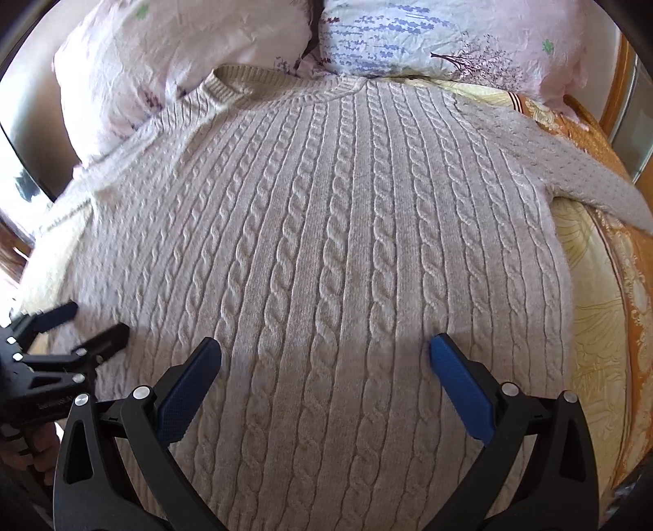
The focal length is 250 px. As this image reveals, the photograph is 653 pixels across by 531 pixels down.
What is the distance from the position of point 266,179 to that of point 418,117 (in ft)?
0.463

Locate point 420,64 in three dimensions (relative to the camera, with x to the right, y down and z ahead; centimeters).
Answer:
(11.6, -24.5, 21.7)

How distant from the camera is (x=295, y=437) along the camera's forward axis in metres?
0.089

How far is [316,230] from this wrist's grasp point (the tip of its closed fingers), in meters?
0.057

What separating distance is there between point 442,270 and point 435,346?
4.0 cm

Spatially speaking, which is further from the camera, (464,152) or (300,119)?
(300,119)

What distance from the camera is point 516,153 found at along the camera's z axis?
0.141 m

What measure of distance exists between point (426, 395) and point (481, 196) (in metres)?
0.119

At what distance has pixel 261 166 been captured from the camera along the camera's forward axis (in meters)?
0.174

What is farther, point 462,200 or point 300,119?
point 300,119

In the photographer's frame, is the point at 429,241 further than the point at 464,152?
No

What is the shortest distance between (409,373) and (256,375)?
6.8cm

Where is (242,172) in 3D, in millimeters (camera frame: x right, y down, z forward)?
(-63, -70, 175)

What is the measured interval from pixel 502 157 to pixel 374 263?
0.136 m

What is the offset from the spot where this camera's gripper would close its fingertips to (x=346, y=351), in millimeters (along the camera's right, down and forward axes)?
(8, 1, -24)

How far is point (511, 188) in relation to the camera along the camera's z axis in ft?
0.414

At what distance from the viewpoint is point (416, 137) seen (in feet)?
0.542

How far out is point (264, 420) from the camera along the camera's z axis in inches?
3.72

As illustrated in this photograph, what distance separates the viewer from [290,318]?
0.116 metres

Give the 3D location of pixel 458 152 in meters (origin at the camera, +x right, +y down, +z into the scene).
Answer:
(0.096, -0.082, 0.151)

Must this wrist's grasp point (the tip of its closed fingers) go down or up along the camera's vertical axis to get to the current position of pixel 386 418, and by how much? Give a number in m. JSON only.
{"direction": "down", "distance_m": 0.028}

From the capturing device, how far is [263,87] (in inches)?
10.06

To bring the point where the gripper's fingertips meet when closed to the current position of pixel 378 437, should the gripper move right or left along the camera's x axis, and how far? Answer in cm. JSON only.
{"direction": "right", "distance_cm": 2.1}

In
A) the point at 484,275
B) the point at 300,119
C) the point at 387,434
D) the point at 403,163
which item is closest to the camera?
the point at 387,434

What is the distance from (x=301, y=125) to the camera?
19.7 cm

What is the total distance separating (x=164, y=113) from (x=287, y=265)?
13.45 inches

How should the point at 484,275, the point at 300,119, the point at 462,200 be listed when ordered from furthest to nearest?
the point at 300,119 → the point at 462,200 → the point at 484,275
